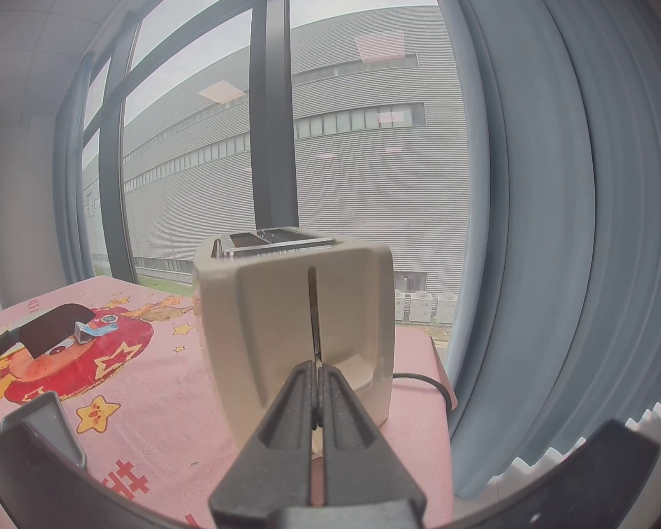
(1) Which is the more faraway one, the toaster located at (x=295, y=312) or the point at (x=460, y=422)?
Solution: the point at (x=460, y=422)
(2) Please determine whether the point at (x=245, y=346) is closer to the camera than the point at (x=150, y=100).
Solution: yep
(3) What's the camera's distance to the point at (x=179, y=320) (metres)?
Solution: about 0.354 meters
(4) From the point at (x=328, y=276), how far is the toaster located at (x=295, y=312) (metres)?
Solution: about 0.025 meters
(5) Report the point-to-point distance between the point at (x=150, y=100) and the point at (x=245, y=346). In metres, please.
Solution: about 1.547 meters
